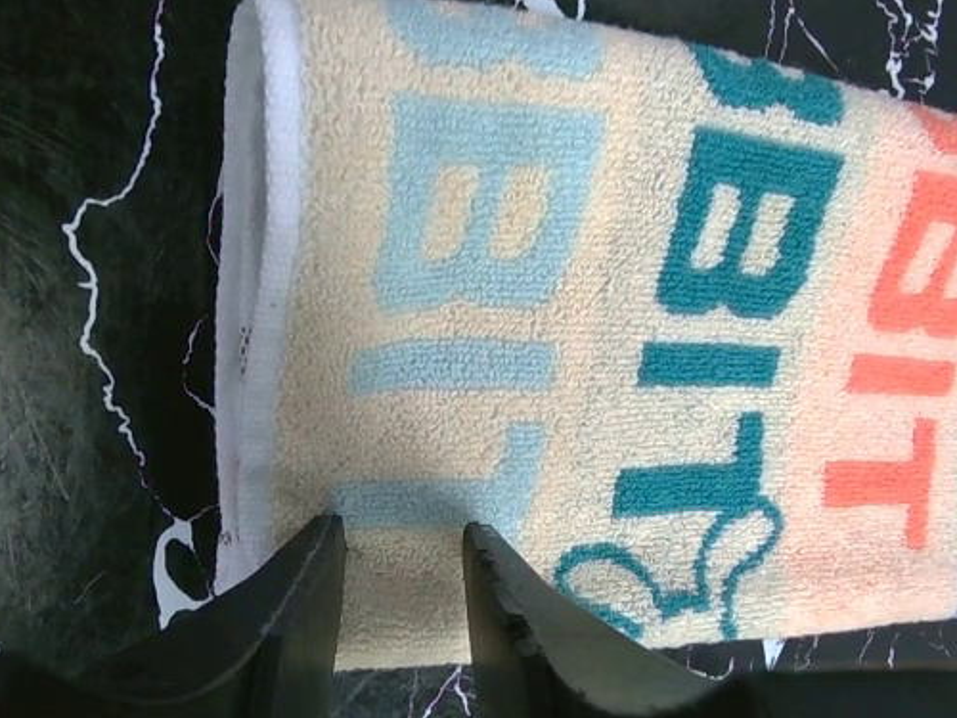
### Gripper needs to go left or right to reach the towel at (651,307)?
right

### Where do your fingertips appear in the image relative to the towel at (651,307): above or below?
below

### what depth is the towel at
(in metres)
0.148 metres

